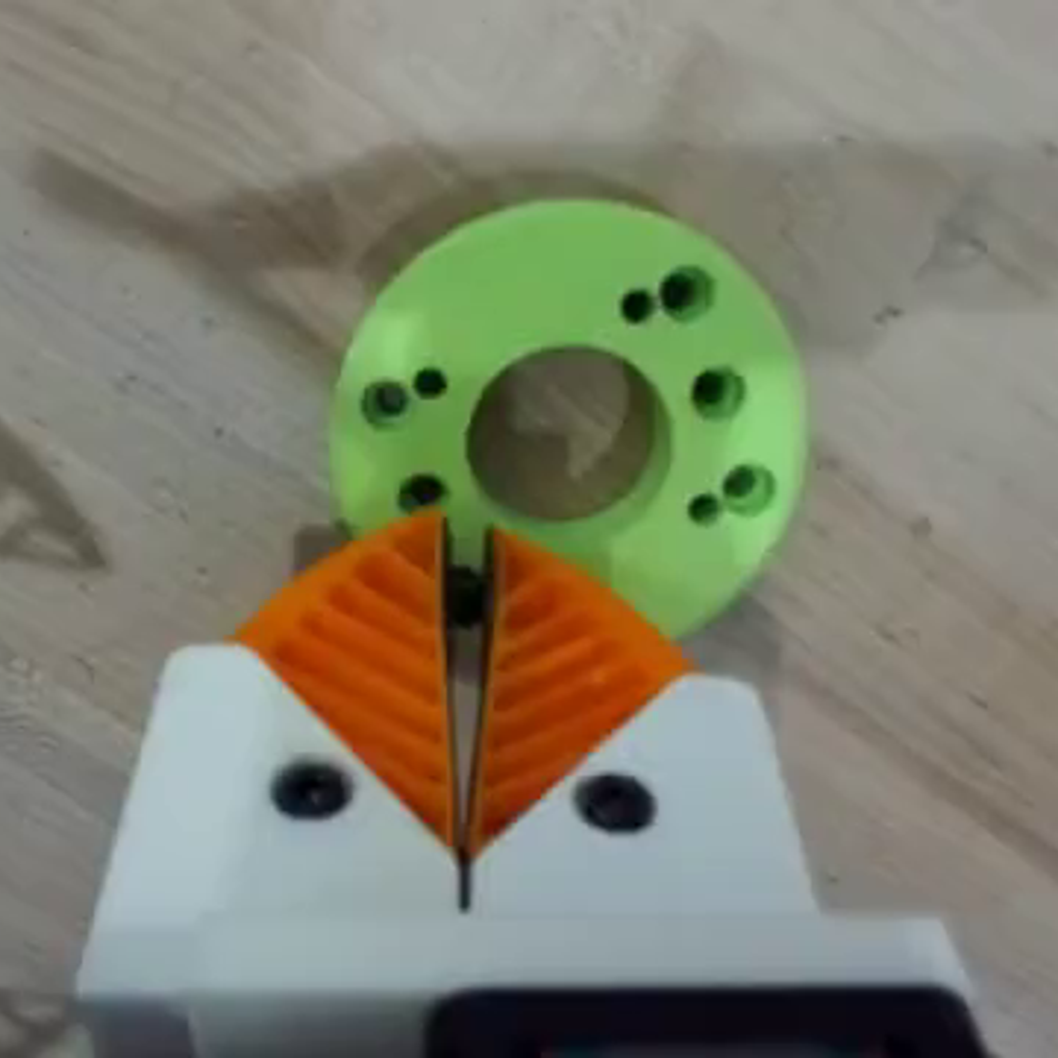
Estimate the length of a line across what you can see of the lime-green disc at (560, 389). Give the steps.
Physical size ≈ 8.9 cm
Edges: (362, 326), (804, 468)
Apparent size = √((804 − 362)² + (468 − 326)²) = 464 px
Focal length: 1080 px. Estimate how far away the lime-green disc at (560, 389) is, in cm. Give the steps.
Depth = focal length × physical size ÷ apparent size = 1080 × 8.9 ÷ 464 = 20.7 cm
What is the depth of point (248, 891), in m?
0.120
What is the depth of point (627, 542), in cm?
21.5
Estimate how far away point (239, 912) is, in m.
0.116
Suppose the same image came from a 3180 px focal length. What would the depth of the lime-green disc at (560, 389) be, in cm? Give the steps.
Depth = focal length × physical size ÷ apparent size = 3180 × 8.9 ÷ 464 = 61.0 cm
